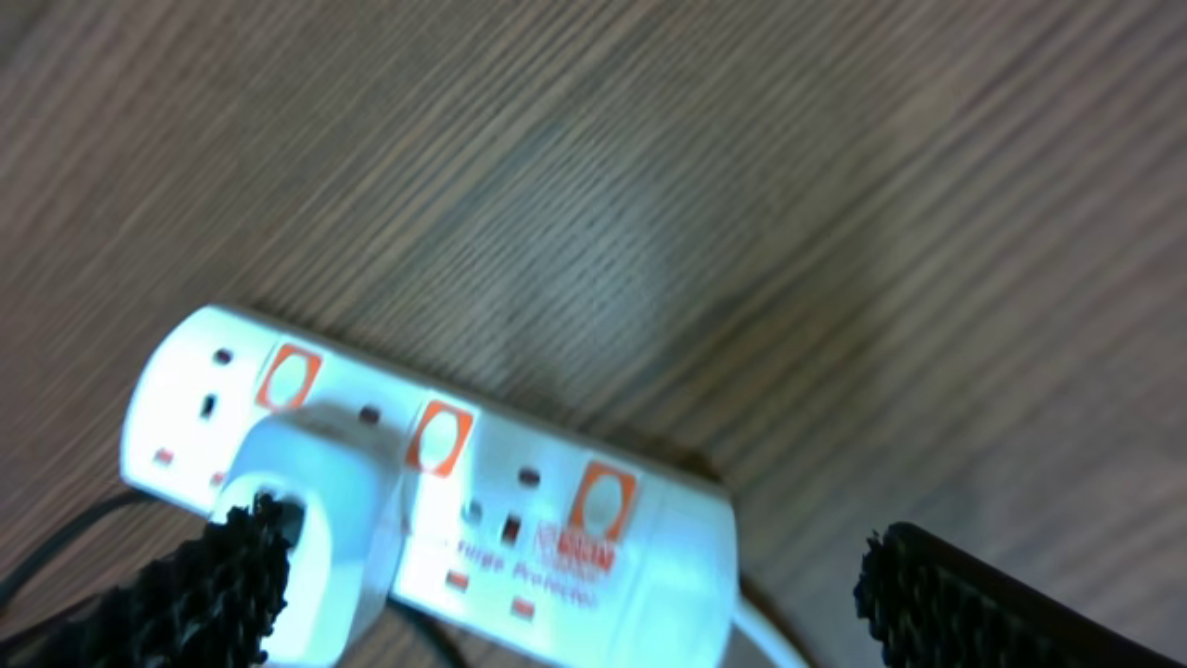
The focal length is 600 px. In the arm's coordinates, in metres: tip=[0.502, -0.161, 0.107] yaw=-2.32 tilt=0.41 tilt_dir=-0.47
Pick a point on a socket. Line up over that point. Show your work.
Socket: at (570, 540)
Spot straight below the gripper: (627, 425)
Error right in the image ≈ -0.016 m
Error up in the image ≈ -0.030 m
Image right, in the arm's axes = (cos(yaw), sin(yaw)) = (cos(-2.32), sin(-2.32)) = (-0.681, -0.732)
Image up, in the arm's axes = (-sin(yaw), cos(yaw)) = (0.732, -0.681)
Move = error right × image right + error up × image up = -0.016 × (-0.681, -0.732) + (-0.030) × (0.732, -0.681) = (-0.011, 0.032) m
New position = tip + move = (0.502, -0.161) + (-0.011, 0.032) = (0.491, -0.129) m
Length of the move = √((-0.011)² + 0.032²) = 0.034 m
Lined up before the move (within 0.02 m)? 0.034 ≥ 0.02, so no
